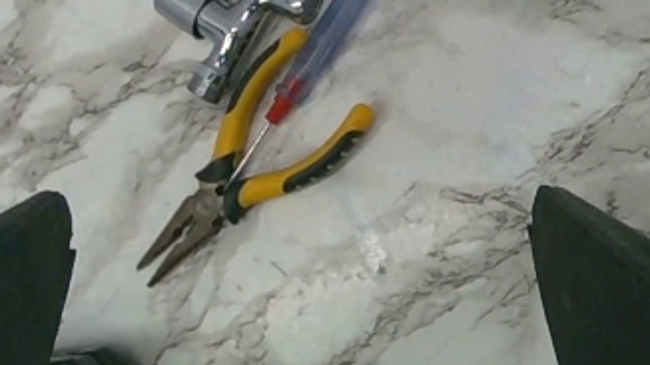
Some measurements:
Q: How far is the pliers from the end of the gripper fingers?
A. 26.8 cm
B. 50.3 cm
A: A
